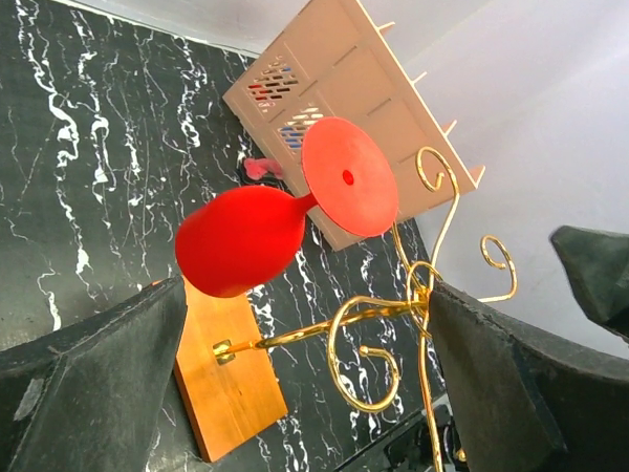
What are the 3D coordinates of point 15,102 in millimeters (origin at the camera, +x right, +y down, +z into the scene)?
(-335, -150, 451)

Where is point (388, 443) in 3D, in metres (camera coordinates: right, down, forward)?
(0.119, 0.333, 0.656)

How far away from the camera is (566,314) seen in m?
0.794

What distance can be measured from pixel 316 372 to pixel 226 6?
1.957ft

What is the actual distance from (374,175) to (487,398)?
6.86 inches

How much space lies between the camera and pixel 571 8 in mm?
766

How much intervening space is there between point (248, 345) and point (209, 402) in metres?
0.082

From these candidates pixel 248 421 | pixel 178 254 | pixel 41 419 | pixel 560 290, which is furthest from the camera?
pixel 560 290

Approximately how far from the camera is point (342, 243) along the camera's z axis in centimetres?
71.0

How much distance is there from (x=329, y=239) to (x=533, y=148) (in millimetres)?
459

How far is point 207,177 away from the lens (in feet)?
1.952

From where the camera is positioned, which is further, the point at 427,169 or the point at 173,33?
the point at 173,33

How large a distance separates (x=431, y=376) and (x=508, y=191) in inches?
16.10

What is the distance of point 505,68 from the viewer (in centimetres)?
85.0

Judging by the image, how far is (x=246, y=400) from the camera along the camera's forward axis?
49.5cm

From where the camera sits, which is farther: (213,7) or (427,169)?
(213,7)

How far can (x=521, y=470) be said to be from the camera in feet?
0.271

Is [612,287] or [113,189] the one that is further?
[113,189]

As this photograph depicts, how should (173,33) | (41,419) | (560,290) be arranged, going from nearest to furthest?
(41,419) < (173,33) < (560,290)

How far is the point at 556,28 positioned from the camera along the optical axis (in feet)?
2.572

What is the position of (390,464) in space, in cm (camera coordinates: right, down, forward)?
(12.0, 36.0, 64.3)

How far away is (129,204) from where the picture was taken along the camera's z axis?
50.1cm

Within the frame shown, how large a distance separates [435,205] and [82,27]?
540mm
